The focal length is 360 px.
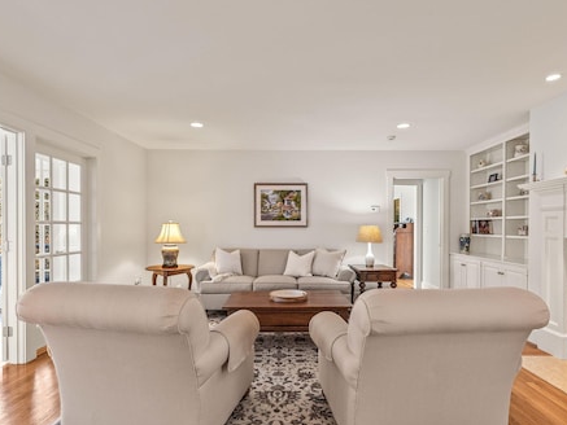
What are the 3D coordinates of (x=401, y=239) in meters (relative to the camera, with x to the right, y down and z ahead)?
(2.80, 0.64, 8.44)

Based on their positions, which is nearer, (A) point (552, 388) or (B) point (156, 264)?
(A) point (552, 388)

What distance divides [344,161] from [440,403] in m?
4.60

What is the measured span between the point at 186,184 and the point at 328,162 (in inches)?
91.5

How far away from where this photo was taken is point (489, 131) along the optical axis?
15.4 feet

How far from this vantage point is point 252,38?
2430 mm

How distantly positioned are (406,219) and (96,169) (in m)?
6.77

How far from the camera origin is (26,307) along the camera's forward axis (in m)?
1.61

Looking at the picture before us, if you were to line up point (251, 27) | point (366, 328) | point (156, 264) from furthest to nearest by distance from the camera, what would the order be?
point (156, 264) > point (251, 27) > point (366, 328)

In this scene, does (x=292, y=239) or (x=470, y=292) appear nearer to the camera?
(x=470, y=292)

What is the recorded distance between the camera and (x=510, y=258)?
4.64 meters

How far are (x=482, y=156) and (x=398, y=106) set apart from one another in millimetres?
2743

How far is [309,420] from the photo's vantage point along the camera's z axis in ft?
7.00

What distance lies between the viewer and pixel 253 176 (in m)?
5.88

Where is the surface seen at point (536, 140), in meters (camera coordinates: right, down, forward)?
(2.61, -0.74, 3.70)

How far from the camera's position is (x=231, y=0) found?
80.2 inches

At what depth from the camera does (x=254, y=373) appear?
285cm

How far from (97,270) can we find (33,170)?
1500 millimetres

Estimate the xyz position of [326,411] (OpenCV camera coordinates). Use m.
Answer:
(0.28, 1.28, 2.25)

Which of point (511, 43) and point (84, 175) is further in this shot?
point (84, 175)

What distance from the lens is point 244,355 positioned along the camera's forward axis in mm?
2042

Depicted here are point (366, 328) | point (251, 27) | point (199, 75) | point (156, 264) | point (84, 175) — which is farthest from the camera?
point (156, 264)

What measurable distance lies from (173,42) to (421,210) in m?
5.68
